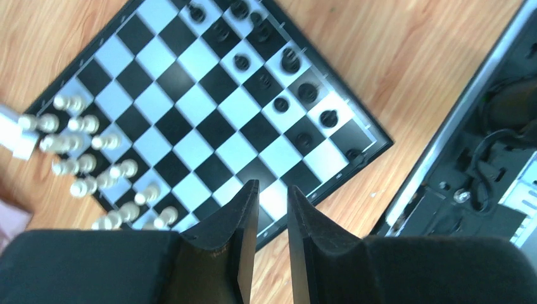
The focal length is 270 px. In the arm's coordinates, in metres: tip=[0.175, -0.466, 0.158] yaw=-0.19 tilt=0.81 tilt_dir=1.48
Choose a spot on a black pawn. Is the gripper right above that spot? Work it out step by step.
Black pawn: pixel (328, 115)
Spot straight below the gripper: (286, 165)
Error right in the picture ≈ 0.040 m
Error up in the picture ≈ 0.050 m
Picture right, in the arm's axes = (cos(yaw), sin(yaw)) = (cos(-0.19), sin(-0.19)) = (0.982, -0.189)
Picture up, in the arm's axes = (-sin(yaw), cos(yaw)) = (0.189, 0.982)
Move = error right * picture right + error up * picture up = 0.040 * (0.982, -0.189) + 0.050 * (0.189, 0.982) = (0.049, 0.042) m
New position = tip + move = (0.175, -0.466) + (0.049, 0.042) = (0.224, -0.424) m
Distance to move = sqrt(0.049^2 + 0.042^2) = 0.065 m
Lined up (within 0.02 m)? 0.065 >= 0.02, so no
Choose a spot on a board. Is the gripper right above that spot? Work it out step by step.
Board: pixel (209, 136)
Spot straight below the gripper: (286, 165)
Error right in the picture ≈ -0.078 m
Error up in the picture ≈ 0.027 m
Picture right, in the arm's axes = (cos(yaw), sin(yaw)) = (cos(-0.19), sin(-0.19)) = (0.982, -0.189)
Picture up, in the arm's axes = (-sin(yaw), cos(yaw)) = (0.189, 0.982)
Move = error right * picture right + error up * picture up = -0.078 * (0.982, -0.189) + 0.027 * (0.189, 0.982) = (-0.071, 0.041) m
New position = tip + move = (0.175, -0.466) + (-0.071, 0.041) = (0.104, -0.425) m
Distance to move = sqrt((-0.071)^2 + 0.041^2) = 0.082 m
Lined up (within 0.02 m)? 0.082 >= 0.02, so no
